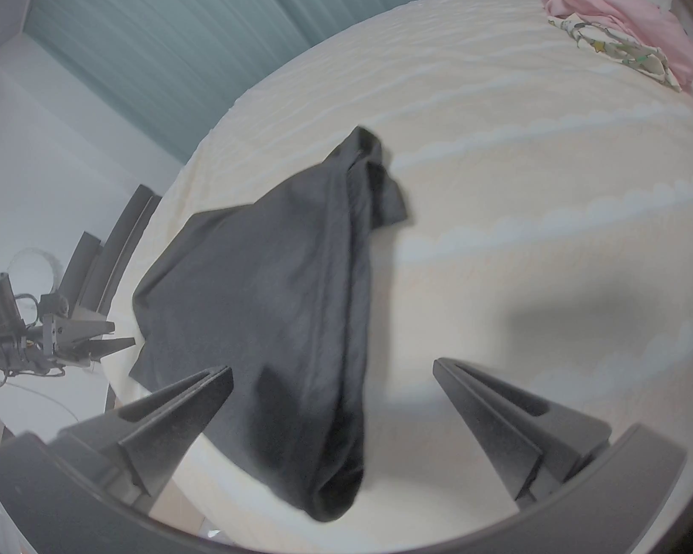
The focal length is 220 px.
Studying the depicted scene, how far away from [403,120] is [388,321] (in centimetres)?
17.3

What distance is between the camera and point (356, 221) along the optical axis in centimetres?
11.7

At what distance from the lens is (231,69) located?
979 millimetres

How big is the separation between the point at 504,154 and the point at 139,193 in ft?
7.841

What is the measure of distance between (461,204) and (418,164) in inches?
1.91

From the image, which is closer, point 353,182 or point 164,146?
point 353,182

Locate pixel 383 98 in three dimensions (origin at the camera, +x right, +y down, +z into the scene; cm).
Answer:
(4.5, -19.6, 19.8)

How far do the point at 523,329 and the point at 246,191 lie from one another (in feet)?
0.982

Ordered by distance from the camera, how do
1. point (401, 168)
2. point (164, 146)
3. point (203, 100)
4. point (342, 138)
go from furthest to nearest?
point (164, 146), point (203, 100), point (342, 138), point (401, 168)

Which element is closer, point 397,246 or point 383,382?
point 383,382

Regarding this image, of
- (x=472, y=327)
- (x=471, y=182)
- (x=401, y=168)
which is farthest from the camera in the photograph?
(x=401, y=168)

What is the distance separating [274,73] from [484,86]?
3.817ft

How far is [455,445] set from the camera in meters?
0.073

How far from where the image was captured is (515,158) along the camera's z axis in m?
0.107

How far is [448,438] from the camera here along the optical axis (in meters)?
0.076

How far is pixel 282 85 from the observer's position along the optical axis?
496mm

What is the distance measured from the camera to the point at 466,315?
94 millimetres

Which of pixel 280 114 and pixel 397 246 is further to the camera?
pixel 280 114

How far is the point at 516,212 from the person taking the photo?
0.097 metres

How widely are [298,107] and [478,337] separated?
408 mm

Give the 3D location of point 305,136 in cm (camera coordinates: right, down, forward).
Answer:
(-4.9, -17.6, 24.1)

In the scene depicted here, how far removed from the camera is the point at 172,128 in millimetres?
1325

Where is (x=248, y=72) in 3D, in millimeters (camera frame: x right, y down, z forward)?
(-635, -1364, 1017)
